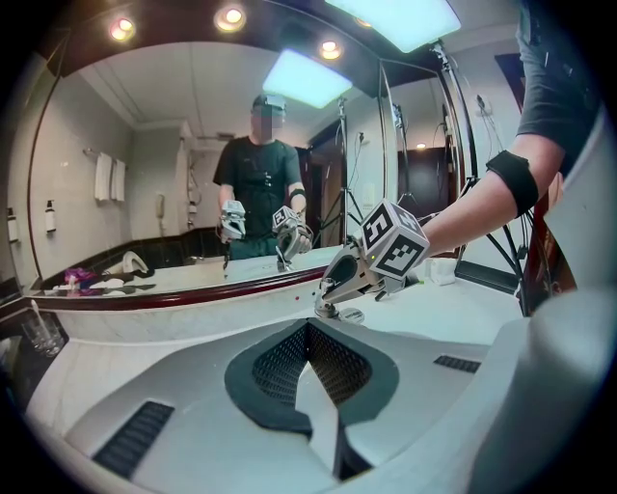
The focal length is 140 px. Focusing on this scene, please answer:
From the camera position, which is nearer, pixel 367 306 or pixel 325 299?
pixel 325 299

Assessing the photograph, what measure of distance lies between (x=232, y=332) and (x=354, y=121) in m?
1.487

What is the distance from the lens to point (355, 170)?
101.3 cm

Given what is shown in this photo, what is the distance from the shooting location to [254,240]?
87.6cm

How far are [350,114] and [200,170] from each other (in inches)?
75.98

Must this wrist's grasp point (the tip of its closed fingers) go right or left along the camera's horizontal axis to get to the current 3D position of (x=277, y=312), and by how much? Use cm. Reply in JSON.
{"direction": "left", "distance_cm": 8.5}

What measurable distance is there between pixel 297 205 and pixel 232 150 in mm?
500

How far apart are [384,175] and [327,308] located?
3.144 ft

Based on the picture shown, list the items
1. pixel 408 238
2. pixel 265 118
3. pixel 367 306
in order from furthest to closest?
pixel 265 118 → pixel 367 306 → pixel 408 238

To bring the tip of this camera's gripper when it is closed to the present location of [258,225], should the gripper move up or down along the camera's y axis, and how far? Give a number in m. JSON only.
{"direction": "up", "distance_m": 0.173}

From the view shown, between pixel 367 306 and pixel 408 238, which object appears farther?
pixel 367 306

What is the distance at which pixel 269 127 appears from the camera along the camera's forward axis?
69.3cm

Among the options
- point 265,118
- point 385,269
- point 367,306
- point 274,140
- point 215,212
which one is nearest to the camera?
point 385,269

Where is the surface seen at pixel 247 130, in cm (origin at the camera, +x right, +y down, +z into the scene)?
(-79.4, -153.6, 158.3)

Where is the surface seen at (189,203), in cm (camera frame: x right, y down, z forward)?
(-157.9, -56.4, 161.8)

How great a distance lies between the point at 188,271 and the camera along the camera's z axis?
0.656 m

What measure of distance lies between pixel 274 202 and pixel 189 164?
5.478ft

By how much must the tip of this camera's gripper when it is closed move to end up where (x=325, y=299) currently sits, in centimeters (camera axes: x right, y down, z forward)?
(2.6, 4.6, 14.2)

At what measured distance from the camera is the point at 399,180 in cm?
78.0

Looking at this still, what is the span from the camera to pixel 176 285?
511 millimetres

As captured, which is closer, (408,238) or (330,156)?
(408,238)

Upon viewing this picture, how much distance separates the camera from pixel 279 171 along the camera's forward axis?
0.844 metres

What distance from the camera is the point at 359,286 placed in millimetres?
210

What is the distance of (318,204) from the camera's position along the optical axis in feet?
6.587

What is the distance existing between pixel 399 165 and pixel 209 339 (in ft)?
3.934

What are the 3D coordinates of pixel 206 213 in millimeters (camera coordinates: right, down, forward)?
(-1406, -439, 1802)

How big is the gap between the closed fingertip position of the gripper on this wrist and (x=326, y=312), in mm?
204
